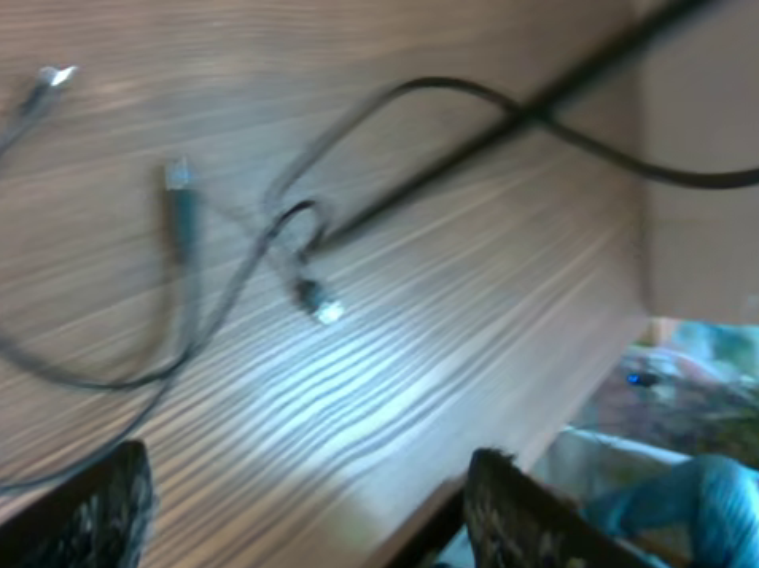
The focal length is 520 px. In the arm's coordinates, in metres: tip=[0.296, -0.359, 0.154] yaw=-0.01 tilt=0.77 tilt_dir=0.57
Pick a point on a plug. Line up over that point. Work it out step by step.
Plug: pixel (317, 299)
Where the gripper would land: (73, 342)
Gap right in the image ≈ 0.139 m
Gap up in the image ≈ 0.013 m
Image right, in the arm's axes = (cos(yaw), sin(yaw)) = (cos(-0.01), sin(-0.01)) = (1.000, -0.010)
Image up, in the arm's axes = (-sin(yaw), cos(yaw)) = (0.010, 1.000)
Move = gap right × image right + gap up × image up = 0.139 × (1.000, -0.010) + 0.013 × (0.010, 1.000) = (0.139, 0.012) m
New position = tip + move = (0.296, -0.359) + (0.139, 0.012) = (0.435, -0.347) m
Distance to move = √(0.139² + 0.012²) = 0.140 m
Already lined up (within 0.02 m)? 0.140 ≥ 0.02, so no
